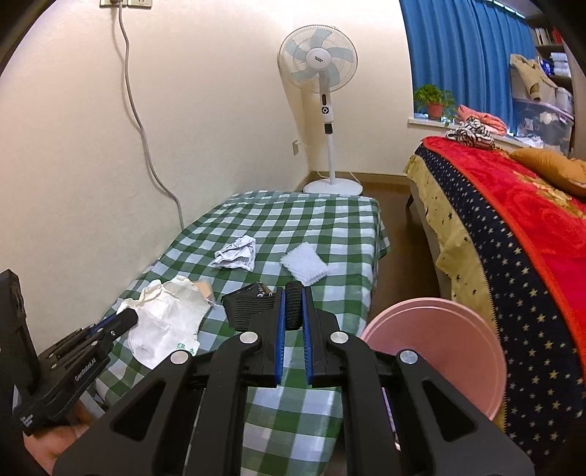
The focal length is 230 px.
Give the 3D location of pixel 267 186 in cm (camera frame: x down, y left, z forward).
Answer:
(-25.8, 12.0, 104.5)

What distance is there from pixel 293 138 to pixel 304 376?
4.346ft

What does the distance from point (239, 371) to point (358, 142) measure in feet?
5.328

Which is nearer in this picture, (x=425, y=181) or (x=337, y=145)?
(x=425, y=181)

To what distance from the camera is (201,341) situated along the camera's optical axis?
0.296 m

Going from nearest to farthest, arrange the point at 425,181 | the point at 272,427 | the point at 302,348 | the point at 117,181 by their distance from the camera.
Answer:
the point at 272,427
the point at 302,348
the point at 117,181
the point at 425,181

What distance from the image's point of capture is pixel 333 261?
1.322 ft

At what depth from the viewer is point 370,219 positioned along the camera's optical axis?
0.508 m

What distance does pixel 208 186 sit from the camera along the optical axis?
65.2 cm

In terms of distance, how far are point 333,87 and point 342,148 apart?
491mm

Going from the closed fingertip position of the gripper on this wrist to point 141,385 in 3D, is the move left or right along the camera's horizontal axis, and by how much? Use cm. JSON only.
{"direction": "left", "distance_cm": 5.0}

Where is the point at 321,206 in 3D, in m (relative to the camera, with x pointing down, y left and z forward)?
(-0.092, -0.078, 0.597)

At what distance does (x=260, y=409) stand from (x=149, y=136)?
22.35 inches

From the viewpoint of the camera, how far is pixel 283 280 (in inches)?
15.36

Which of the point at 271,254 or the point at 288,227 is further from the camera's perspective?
the point at 288,227

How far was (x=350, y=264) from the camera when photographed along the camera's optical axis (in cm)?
38.8

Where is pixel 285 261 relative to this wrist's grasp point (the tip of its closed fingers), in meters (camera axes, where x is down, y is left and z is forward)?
(0.002, 0.013, 0.281)

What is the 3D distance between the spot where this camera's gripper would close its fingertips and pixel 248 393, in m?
0.184

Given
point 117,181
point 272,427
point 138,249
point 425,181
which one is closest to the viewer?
point 272,427

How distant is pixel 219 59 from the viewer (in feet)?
1.835

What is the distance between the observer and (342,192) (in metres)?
1.368

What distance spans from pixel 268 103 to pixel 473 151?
3.033 ft

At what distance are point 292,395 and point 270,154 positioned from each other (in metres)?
1.027

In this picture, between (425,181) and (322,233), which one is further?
(425,181)

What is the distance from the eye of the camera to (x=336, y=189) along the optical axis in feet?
4.548

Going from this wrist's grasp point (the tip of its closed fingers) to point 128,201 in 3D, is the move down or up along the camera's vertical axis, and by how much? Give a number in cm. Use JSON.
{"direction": "up", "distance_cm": 12.2}

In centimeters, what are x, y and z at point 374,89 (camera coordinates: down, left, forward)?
(-99.9, -54.1, 117.7)
